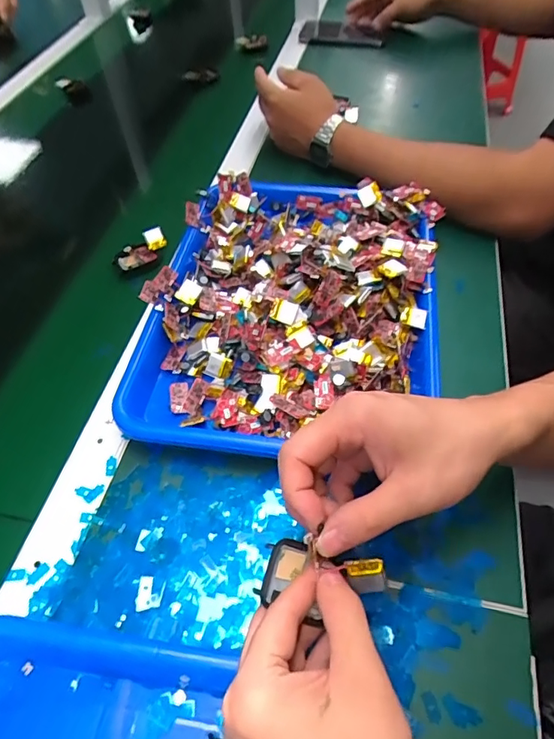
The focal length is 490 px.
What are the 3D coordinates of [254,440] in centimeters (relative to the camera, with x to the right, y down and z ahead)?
(-1.7, 5.2, 35.4)

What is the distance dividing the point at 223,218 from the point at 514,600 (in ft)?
1.396

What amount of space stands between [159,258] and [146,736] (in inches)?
16.39

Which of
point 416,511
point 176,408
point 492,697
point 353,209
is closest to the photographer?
point 416,511

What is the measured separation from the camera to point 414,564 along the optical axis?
1.088 ft

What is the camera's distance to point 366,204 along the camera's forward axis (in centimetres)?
49.3

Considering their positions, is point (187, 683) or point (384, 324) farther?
point (384, 324)

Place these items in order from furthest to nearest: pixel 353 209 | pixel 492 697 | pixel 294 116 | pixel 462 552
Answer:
pixel 294 116 → pixel 353 209 → pixel 462 552 → pixel 492 697

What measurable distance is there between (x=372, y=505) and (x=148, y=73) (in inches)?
49.99

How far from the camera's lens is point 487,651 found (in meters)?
0.298

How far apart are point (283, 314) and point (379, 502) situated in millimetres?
201

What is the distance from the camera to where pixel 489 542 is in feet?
1.095

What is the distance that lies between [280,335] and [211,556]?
0.180 m

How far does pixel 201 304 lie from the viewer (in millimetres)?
448

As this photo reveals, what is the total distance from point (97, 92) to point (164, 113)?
15.3 cm

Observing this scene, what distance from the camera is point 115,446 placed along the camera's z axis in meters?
0.387

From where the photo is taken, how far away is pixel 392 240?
45.8 centimetres

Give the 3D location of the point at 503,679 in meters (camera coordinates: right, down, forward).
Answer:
(0.135, 0.184, 0.289)

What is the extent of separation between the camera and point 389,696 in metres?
0.207

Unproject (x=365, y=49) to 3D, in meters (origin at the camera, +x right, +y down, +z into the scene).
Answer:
(0.149, -0.539, 0.822)

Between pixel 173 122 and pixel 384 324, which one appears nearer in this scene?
pixel 384 324

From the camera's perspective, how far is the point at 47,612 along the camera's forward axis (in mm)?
316

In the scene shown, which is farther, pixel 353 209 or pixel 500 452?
pixel 353 209
